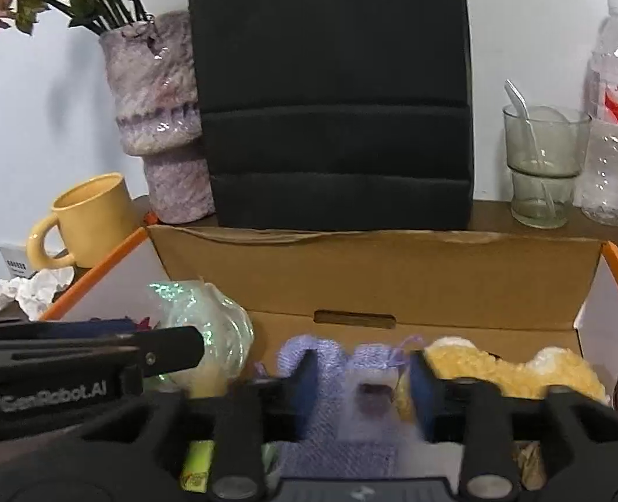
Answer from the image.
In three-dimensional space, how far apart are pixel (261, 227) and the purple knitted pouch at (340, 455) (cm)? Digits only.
31.4
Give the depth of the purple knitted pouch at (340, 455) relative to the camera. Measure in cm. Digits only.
15.0
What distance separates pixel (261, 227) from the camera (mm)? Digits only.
441
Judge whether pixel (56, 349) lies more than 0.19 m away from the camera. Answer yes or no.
no
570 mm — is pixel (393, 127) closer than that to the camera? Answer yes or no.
yes
